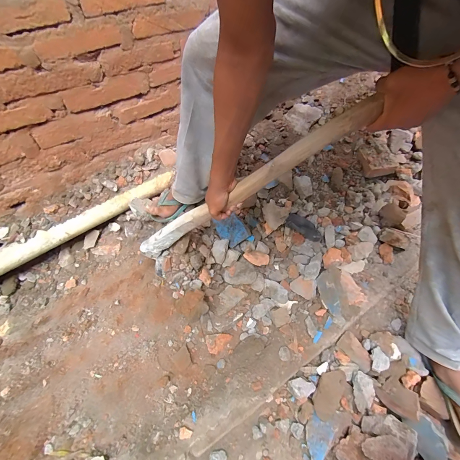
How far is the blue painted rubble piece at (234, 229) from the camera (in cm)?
85.8
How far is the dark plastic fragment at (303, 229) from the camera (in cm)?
80.7
